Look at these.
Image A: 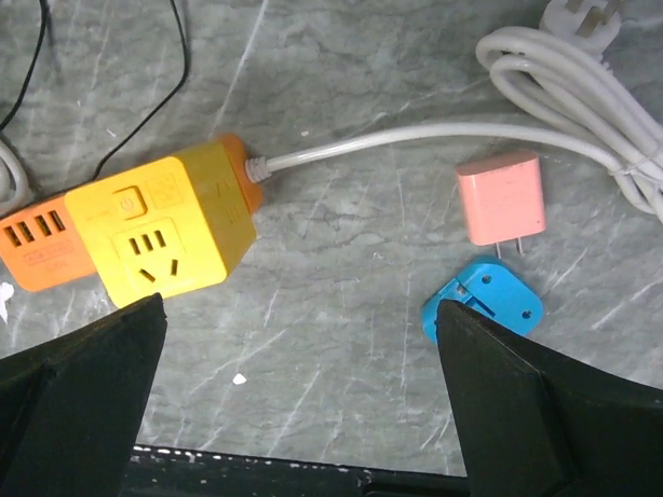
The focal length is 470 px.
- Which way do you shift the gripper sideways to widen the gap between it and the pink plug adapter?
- Left
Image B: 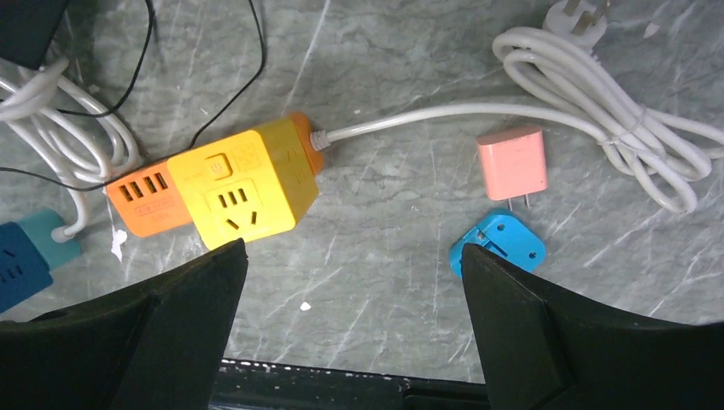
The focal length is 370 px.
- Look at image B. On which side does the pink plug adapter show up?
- Right
